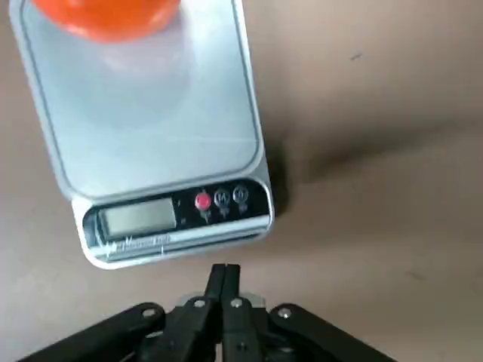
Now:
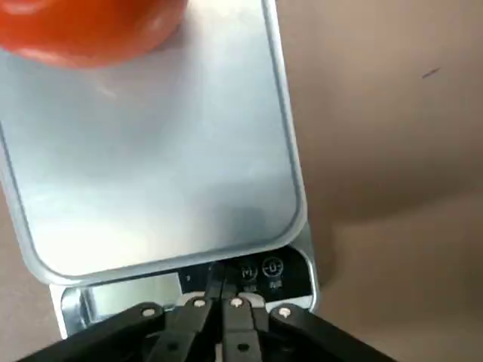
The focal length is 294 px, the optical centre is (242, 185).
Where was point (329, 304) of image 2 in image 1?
[284, 228]
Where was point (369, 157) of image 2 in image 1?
[312, 118]
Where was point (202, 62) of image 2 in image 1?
[189, 42]
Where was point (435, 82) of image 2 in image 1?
[358, 64]
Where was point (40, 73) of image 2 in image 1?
[71, 47]
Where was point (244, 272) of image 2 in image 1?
[220, 198]
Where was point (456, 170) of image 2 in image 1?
[374, 128]
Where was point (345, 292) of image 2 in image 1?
[295, 219]
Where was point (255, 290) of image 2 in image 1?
[228, 211]
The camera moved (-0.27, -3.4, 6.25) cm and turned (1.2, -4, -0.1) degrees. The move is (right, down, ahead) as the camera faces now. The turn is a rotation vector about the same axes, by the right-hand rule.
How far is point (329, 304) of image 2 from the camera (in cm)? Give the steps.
Same point in image 1: (284, 228)
Lens distortion: small
With the camera's turn undone = (284, 228) rotated by (-1.2, 4, 0.1) degrees = (305, 235)
Parallax in y = 235 - 304 = -69 px
Pixels from centre = 235 - 185 = 50 px
Depth = (focal length × move down - pixels from centre × move ahead) / parallax = (294 × (-3.4) - 50 × 6.25) / (-69) = (-999.6 - 312.5) / (-69) = -1312.1 / (-69) = 19.0 cm
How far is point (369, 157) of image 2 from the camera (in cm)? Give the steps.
Same point in image 1: (312, 118)
Lens distortion: small
With the camera's turn undone = (312, 118) rotated by (-1.2, 4, 0.1) degrees = (334, 123)
Parallax in x = 334 - 369 = -35 px
Pixels from centre = 334 - 242 = 92 px
Depth = (focal length × move right - pixels from centre × move ahead) / parallax = (294 × (-0.27) - 92 × 6.25) / (-35) = (-79.38 - 575) / (-35) = -654.38 / (-35) = 18.7 cm
